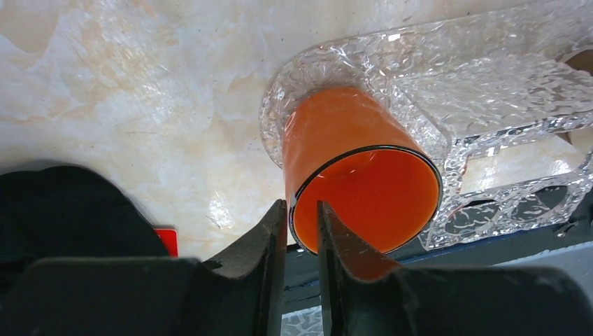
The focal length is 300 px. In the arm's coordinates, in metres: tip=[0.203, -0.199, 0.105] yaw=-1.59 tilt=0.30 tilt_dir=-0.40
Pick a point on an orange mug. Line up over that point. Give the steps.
Orange mug: pixel (356, 164)
Spot straight below the gripper: (297, 183)
Offset right in the image ≈ 0.055 m
Offset up in the image ≈ -0.034 m, after correcting for the viewing angle (in raw pixels, the point is above the landing spot)
Image right, in the arm's axes = (cos(yaw), sin(yaw)) = (cos(-1.59), sin(-1.59)) = (-0.019, -1.000)
Image up, in the arm's axes = (-sin(yaw), cos(yaw)) = (1.000, -0.019)
Move = offset right × image right + offset up × image up = 0.055 × (-0.019, -1.000) + (-0.034) × (1.000, -0.019) = (-0.035, -0.054) m
Target = tip + move = (0.203, -0.199) + (-0.035, -0.054) = (0.168, -0.253) m
Length of the move = √((-0.035)² + (-0.054)²) = 0.064 m
Lined up before moving (within 0.02 m)? 0.064 ≥ 0.02, so no
